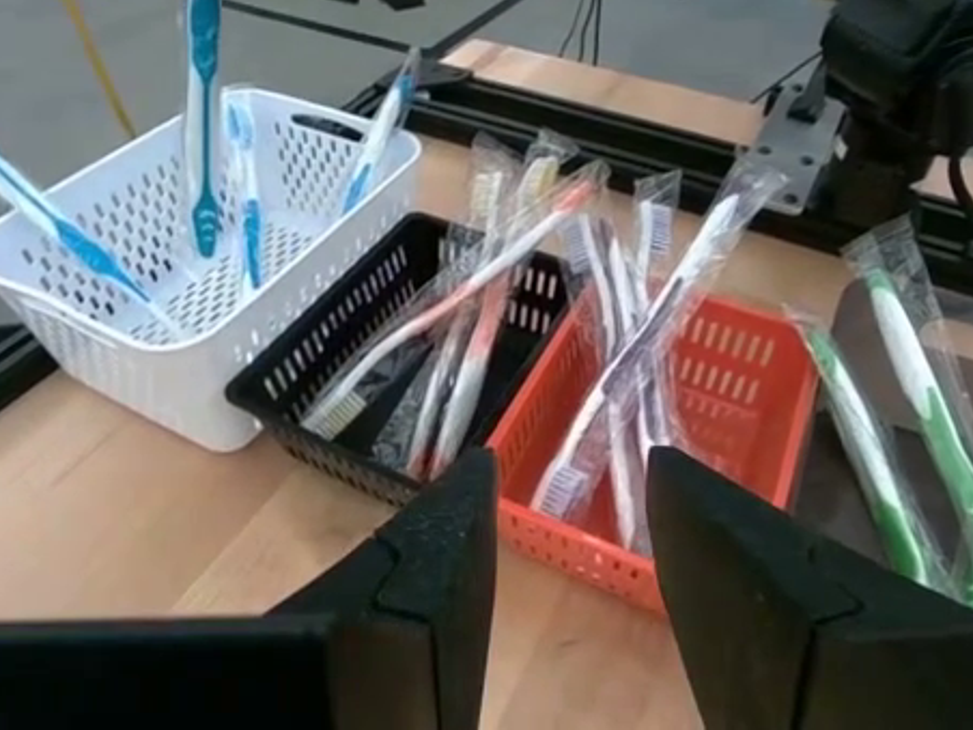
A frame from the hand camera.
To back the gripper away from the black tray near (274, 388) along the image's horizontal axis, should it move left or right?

Right

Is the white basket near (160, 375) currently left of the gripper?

Yes

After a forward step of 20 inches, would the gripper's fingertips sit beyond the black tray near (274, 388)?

Yes

